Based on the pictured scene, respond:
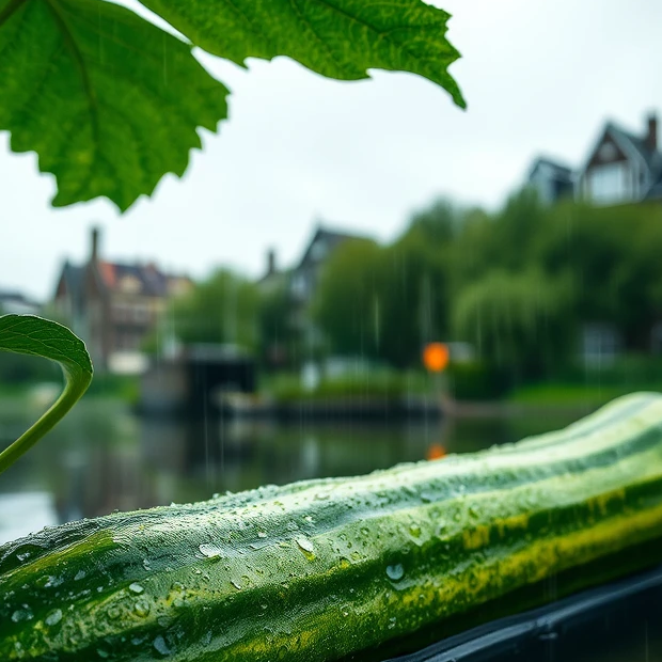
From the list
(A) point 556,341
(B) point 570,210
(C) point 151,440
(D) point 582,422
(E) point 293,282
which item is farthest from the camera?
(E) point 293,282

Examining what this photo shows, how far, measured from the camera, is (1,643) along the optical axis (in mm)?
896

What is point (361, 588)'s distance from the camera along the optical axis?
3.94 ft

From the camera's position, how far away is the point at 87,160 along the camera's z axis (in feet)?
4.89

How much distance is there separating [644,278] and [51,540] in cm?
2195

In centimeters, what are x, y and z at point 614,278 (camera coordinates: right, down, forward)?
(697, -127, 2112)

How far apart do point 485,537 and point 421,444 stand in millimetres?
4387

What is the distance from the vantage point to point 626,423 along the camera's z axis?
6.86 ft

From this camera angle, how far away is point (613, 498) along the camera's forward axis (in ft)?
5.77

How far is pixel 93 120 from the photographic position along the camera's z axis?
1.45 meters

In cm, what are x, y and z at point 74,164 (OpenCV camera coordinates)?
(-44, -28, 149)

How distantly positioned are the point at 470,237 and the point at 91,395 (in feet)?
34.7

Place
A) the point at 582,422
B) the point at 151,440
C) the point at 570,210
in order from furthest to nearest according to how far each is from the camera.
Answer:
the point at 570,210 > the point at 151,440 > the point at 582,422

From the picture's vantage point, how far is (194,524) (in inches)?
44.4

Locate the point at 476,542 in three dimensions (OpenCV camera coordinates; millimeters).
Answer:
(249, 362, 1424)

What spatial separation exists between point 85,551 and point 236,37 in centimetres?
71

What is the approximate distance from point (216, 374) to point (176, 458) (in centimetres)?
857

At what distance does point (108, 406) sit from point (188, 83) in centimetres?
1818

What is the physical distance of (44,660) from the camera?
0.90m

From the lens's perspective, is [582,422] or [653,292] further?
[653,292]

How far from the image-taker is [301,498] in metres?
1.32

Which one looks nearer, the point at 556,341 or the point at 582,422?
the point at 582,422

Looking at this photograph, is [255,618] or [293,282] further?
[293,282]
